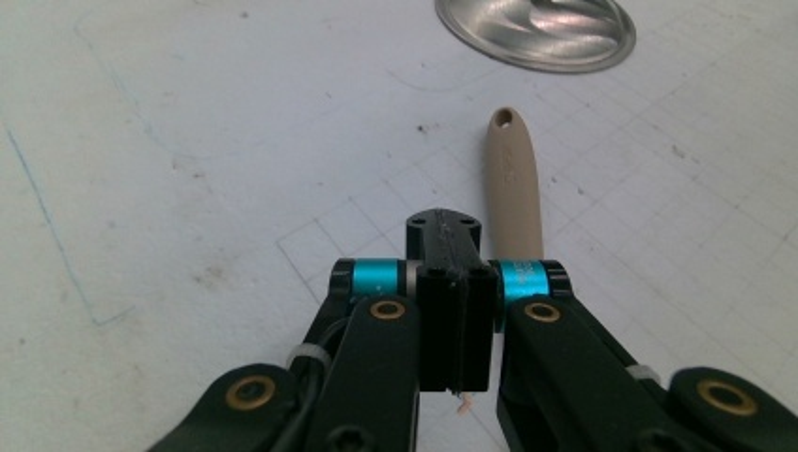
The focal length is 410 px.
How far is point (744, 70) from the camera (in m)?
0.28
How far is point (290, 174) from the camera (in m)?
0.20
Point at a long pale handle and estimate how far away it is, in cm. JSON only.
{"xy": [510, 166], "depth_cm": 19.8}
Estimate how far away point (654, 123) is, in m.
0.24
